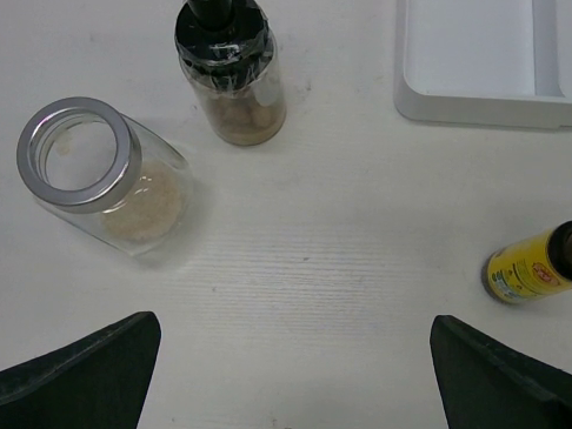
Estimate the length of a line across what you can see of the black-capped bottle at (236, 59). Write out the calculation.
Physical size ≈ 5.9 cm
Edges: (183, 70), (276, 52)
Apparent size = sqrt((276 - 183)^2 + (70 - 52)^2) = 95 px
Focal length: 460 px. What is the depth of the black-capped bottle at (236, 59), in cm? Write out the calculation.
Distance from the camera = focal length * physical size / apparent size = 460 * 5.9 / 95 = 28.6 cm
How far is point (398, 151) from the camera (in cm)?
37.2
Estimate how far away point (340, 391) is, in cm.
34.1
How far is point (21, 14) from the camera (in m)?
0.393
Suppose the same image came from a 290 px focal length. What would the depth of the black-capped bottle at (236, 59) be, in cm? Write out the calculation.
Distance from the camera = focal length * physical size / apparent size = 290 * 5.9 / 95 = 18.0 cm
